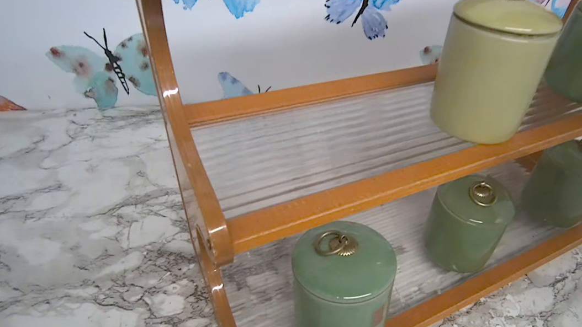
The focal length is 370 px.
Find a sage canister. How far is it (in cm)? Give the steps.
Pixel: (343, 256)
Opposite edges: (294, 285), (388, 304)
Apparent span = √((388 − 294)² + (304 − 285)²) = 96 px
Actual span ≈ 6.8 cm
Distance = focal length × actual span ÷ apparent span = 370 × 6.8 ÷ 96 = 26.2 cm
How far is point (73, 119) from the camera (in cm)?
52.2
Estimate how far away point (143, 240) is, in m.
0.399
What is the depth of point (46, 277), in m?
0.358
